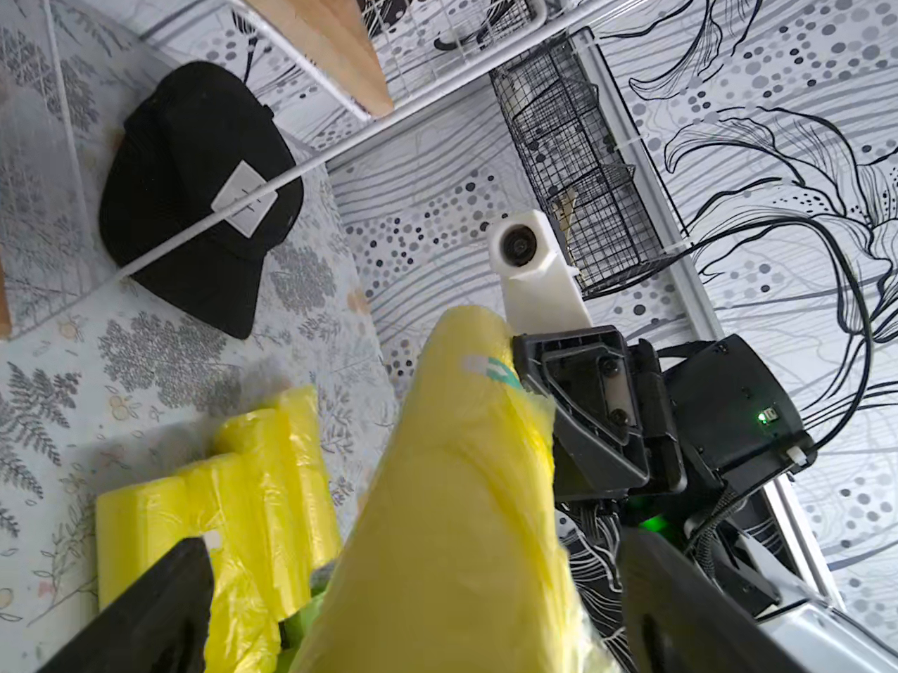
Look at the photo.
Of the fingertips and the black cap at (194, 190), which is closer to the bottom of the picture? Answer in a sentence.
The fingertips are closer to the bottom edge than the black cap at (194, 190).

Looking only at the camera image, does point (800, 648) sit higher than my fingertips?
No.

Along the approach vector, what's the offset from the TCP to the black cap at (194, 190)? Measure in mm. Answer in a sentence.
Along the gripper's pointing direction, the black cap at (194, 190) lies ahead of the fingertips by 322 mm.

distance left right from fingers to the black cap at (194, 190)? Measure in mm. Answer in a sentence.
Relative to the jaws, the side-to-side position of the black cap at (194, 190) is 179 mm left.

